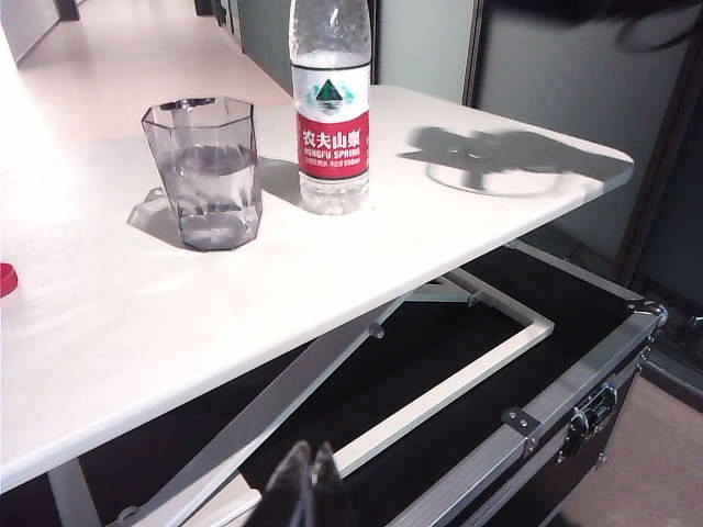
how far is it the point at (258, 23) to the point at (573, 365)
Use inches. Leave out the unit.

151.9

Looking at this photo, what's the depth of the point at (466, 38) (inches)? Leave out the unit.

62.0

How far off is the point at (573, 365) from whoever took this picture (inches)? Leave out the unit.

25.3

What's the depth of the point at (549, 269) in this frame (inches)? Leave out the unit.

32.4

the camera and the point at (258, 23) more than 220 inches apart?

No.

